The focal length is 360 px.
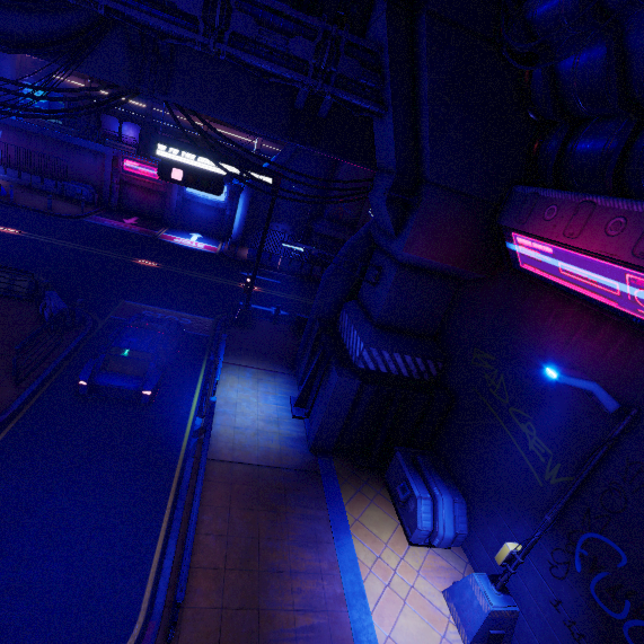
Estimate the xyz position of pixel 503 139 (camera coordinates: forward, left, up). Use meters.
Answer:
(8.69, -4.30, 4.36)

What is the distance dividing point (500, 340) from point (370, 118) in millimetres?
8450

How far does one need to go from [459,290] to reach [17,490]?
12.9 meters

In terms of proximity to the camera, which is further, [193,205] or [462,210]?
[193,205]

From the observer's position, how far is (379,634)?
286 inches

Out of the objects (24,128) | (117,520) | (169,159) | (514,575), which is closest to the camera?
(117,520)

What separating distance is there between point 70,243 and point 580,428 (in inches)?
980

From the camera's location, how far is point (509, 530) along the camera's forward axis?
858 centimetres

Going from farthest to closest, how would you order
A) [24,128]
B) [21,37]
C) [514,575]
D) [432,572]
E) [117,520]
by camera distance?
[24,128], [21,37], [432,572], [514,575], [117,520]

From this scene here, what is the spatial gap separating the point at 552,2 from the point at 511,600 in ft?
37.4

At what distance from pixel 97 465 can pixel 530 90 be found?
13382mm

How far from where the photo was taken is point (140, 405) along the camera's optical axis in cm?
985

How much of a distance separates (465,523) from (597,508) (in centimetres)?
326

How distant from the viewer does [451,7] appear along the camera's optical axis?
739 cm

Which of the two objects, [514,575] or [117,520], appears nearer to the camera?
[117,520]

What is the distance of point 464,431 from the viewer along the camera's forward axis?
34.9ft

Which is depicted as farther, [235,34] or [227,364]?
[227,364]

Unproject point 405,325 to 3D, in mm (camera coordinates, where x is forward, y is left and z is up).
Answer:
(10935, -2479, -89)

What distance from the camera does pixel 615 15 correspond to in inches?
186

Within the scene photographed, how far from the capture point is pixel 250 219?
30617 millimetres

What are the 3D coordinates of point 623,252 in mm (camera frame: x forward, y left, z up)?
(6318, -5095, 1195)

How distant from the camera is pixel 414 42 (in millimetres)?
8033

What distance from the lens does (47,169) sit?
2811 centimetres
